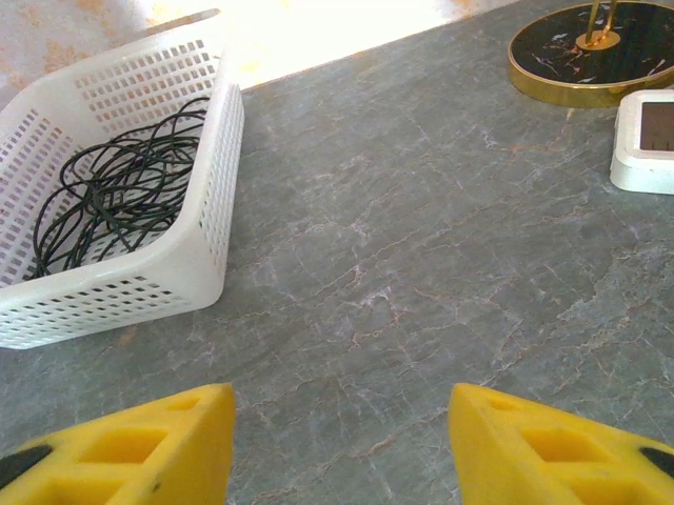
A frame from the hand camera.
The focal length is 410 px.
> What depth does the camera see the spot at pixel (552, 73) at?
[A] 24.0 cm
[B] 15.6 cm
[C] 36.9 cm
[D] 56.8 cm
[C] 36.9 cm
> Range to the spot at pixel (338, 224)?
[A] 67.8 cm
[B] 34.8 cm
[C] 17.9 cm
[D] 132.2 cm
[B] 34.8 cm
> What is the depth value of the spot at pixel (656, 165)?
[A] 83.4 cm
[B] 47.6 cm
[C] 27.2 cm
[C] 27.2 cm
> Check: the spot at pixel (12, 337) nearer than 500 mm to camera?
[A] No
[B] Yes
[B] Yes
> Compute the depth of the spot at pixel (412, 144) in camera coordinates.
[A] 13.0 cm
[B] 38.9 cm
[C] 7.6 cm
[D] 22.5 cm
[B] 38.9 cm
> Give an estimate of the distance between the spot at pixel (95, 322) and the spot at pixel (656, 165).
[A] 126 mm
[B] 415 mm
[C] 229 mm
[B] 415 mm
